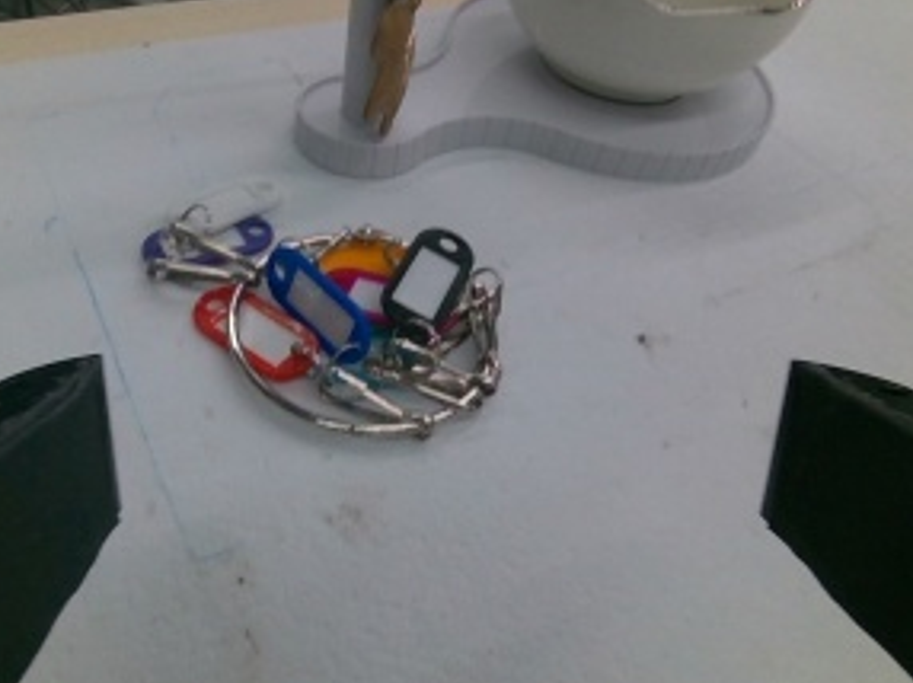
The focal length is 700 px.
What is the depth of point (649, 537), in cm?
19.9
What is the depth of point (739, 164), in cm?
32.4
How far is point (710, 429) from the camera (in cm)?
22.6
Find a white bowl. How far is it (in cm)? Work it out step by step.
Location: (646, 33)
Opposite edges: (528, 33), (786, 33)
Apparent size = 786 − 528 = 258 px
True size ≈ 10.5 cm
Depth = focal length × true size / apparent size = 700 × 10.5 / 258 = 28.5 cm
